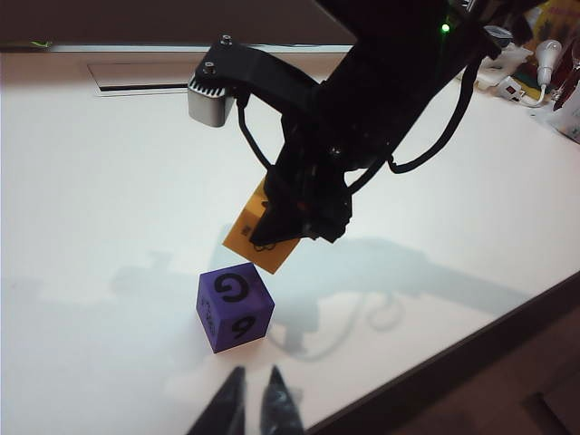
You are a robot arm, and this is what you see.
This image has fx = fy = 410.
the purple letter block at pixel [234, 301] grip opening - 2.5 inches
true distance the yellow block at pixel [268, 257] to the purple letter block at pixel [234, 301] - 1.9 inches
